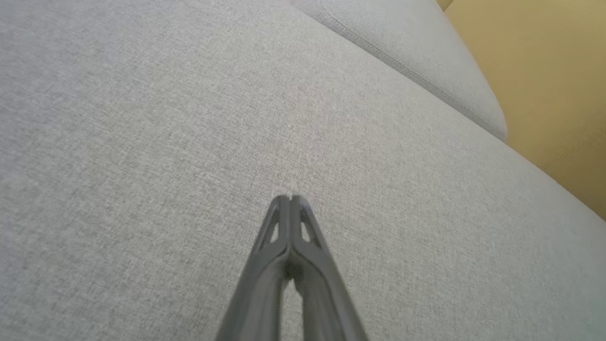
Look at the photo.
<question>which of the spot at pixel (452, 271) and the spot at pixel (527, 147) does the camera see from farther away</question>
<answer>the spot at pixel (527, 147)</answer>
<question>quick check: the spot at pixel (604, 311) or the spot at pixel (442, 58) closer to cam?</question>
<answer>the spot at pixel (604, 311)</answer>
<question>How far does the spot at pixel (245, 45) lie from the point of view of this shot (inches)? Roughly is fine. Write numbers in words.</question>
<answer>ten inches</answer>
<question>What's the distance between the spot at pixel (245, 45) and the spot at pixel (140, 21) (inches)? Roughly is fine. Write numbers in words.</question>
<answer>three inches</answer>
